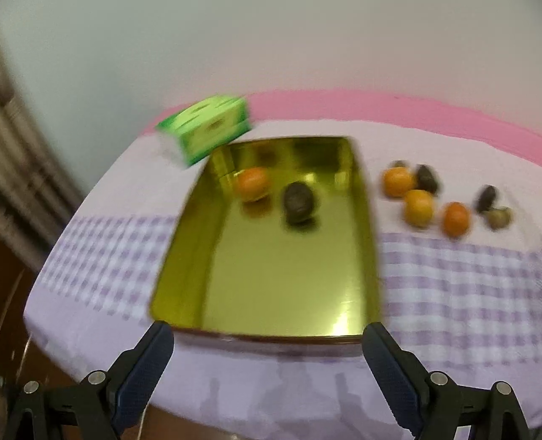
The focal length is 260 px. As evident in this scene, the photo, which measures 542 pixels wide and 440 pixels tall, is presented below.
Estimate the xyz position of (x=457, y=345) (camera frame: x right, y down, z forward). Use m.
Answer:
(0.160, 0.100, 0.159)

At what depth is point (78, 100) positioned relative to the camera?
24.14 inches

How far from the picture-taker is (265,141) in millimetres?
317

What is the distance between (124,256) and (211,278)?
0.132 m

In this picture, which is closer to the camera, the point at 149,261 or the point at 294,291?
the point at 294,291

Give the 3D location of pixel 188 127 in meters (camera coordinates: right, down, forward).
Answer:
(-0.121, -0.141, 0.358)

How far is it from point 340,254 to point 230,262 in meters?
0.108

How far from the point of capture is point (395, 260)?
0.227 meters

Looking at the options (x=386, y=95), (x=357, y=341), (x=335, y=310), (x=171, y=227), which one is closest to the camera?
(x=357, y=341)

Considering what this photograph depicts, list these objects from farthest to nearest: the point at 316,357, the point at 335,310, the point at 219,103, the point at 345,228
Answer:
the point at 219,103, the point at 345,228, the point at 335,310, the point at 316,357

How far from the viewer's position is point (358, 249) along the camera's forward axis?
24.4 cm

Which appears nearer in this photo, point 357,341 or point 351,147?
point 357,341

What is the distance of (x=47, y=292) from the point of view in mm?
268

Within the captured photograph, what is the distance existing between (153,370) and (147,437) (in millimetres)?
899

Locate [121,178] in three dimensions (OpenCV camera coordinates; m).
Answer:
(-0.271, -0.084, 0.417)

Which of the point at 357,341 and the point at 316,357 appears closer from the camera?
the point at 357,341

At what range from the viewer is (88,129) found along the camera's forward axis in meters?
0.702

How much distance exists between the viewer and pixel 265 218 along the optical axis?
0.288 m

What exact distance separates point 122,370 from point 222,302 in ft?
0.545

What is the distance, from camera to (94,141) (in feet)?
2.438

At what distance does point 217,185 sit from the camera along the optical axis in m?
0.327

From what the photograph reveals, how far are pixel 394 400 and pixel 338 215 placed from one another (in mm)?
223

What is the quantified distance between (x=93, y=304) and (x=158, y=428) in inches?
27.16
